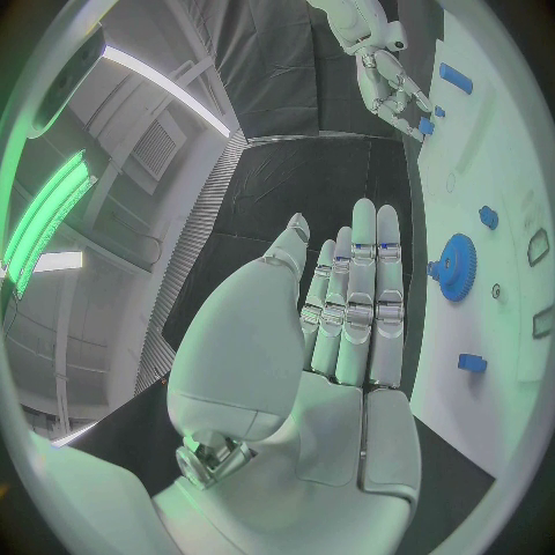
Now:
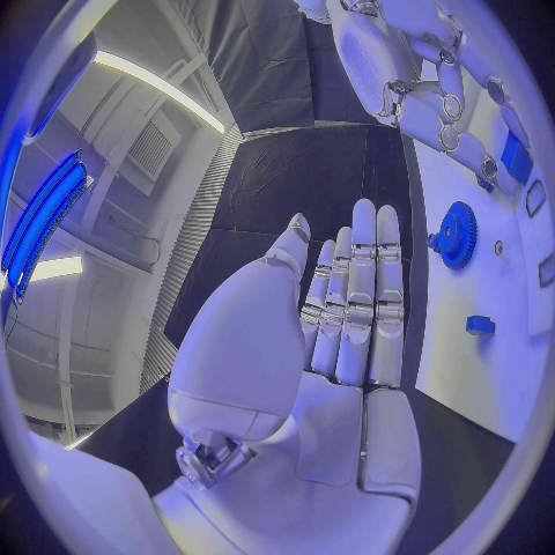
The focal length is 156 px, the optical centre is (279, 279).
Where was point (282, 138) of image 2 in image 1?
[286, 146]
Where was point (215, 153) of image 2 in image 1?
[219, 156]
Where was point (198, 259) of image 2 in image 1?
[198, 262]
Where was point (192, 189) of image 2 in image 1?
[195, 191]
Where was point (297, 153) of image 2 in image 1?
[301, 162]
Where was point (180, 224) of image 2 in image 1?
[182, 226]
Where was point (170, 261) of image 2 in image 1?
[170, 262]
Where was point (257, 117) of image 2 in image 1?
[262, 123]
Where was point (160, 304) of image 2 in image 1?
[158, 304]
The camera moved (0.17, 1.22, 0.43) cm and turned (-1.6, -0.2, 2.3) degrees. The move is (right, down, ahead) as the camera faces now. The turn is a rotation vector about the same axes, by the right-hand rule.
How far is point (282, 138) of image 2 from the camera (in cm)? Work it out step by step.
In image 1: (286, 146)
Lens distortion: too large to triangulate
Estimated depth ≈ 105.5 cm
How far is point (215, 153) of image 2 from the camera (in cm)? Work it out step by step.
In image 1: (219, 156)
Lens distortion: too large to triangulate
Estimated depth ≈ 144.5 cm
